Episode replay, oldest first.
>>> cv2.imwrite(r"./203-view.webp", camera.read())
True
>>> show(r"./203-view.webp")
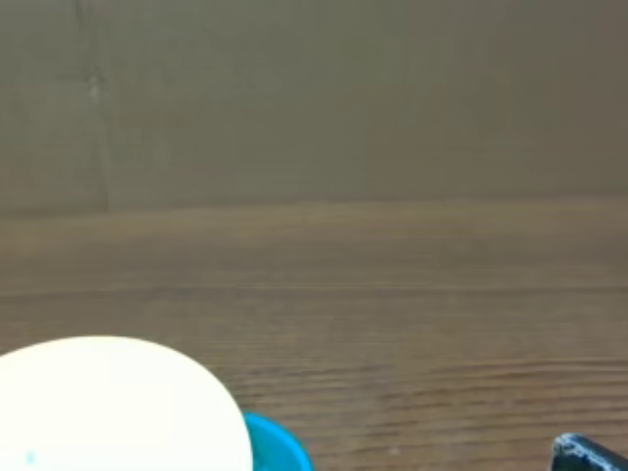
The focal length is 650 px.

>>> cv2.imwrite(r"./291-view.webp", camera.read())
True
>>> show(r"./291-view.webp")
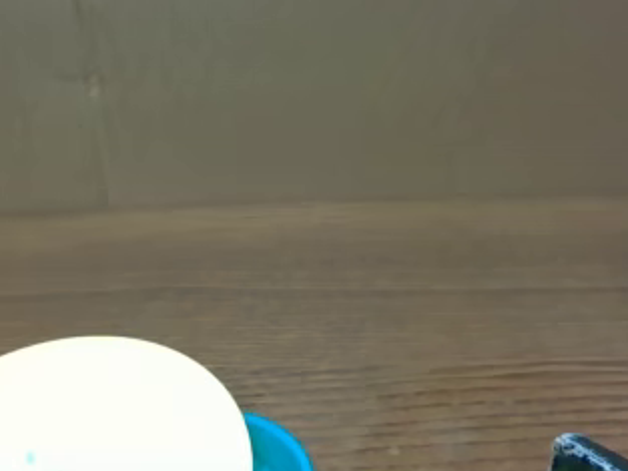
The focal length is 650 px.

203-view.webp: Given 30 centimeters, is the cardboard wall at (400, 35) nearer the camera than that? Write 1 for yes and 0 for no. 0
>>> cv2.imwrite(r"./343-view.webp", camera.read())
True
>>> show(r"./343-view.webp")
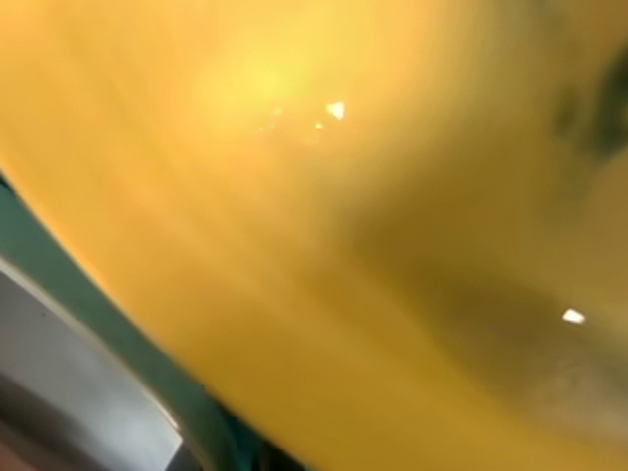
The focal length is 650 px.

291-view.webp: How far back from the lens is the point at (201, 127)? Approx. 60 centimeters.
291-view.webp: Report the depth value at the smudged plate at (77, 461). Approx. 31 centimeters.
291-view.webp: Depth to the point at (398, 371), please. Approx. 40 centimeters.
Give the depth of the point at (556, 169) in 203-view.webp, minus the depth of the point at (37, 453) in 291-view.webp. 32 centimeters.
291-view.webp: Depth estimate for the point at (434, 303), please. Approx. 47 centimeters.
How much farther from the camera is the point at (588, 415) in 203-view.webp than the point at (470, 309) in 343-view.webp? 28 centimeters.
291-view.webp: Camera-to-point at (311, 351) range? Approx. 42 centimeters.
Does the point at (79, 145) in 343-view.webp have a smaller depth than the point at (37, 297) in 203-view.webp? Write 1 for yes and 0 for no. 1
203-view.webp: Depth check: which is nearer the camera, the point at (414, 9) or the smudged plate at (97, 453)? The smudged plate at (97, 453).
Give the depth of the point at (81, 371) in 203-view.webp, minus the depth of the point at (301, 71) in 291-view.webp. -23 centimeters.
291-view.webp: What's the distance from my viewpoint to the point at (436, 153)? Approx. 62 centimeters.
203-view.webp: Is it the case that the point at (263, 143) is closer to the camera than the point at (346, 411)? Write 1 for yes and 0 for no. 0
